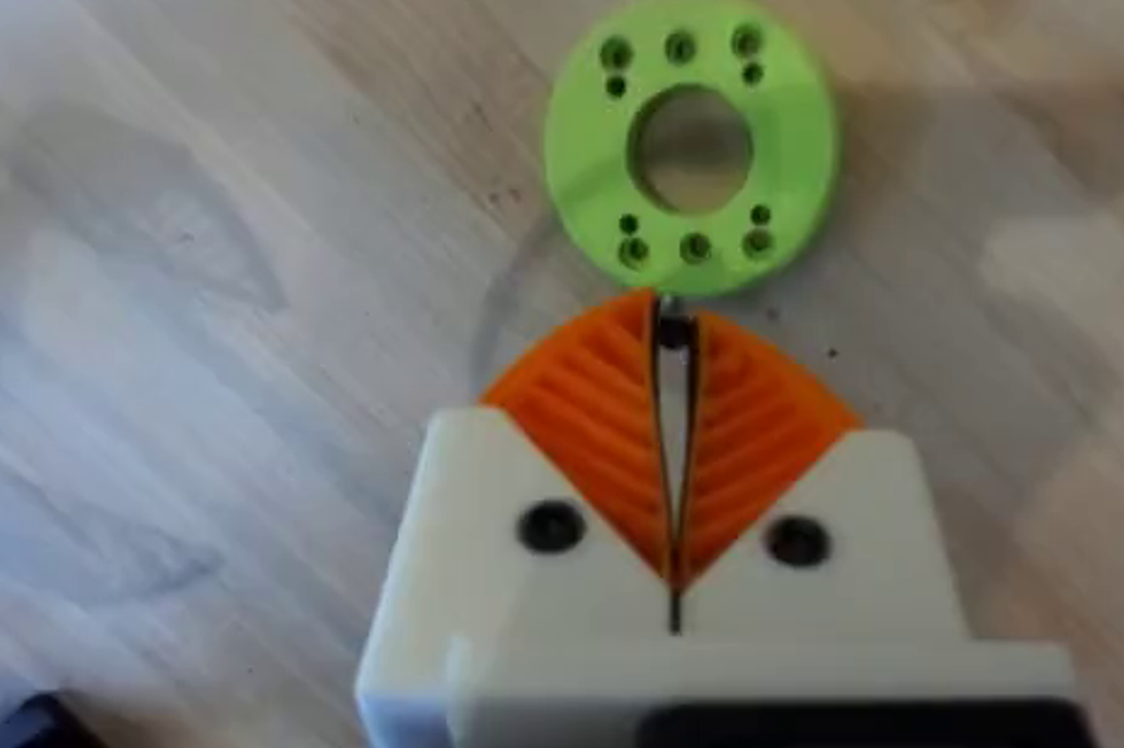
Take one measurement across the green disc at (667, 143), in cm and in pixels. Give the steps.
Actual size ≈ 9.0 cm
Edge pixels: (545, 143), (836, 143)
Size in the image = 836 − 545 = 291 px
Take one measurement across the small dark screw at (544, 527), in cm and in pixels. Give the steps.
Actual size ≈ 1.1 cm
Edge pixels: (518, 527), (583, 527)
Size in the image = 583 − 518 = 65 px
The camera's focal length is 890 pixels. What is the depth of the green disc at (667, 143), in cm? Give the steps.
Distance = focal length × actual size / size in the image = 890 × 9.0 / 291 = 27.5 cm
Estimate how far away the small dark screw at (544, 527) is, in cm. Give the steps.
Distance = focal length × actual size / size in the image = 890 × 1.1 / 65 = 15.1 cm
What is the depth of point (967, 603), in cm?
31.2
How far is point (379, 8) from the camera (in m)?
0.295
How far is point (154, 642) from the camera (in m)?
0.349
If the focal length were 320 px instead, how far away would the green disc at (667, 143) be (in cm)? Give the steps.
Distance = focal length × actual size / size in the image = 320 × 9.0 / 291 = 9.9 cm
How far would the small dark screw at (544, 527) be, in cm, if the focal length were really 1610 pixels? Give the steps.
Distance = focal length × actual size / size in the image = 1610 × 1.1 / 65 = 27.2 cm
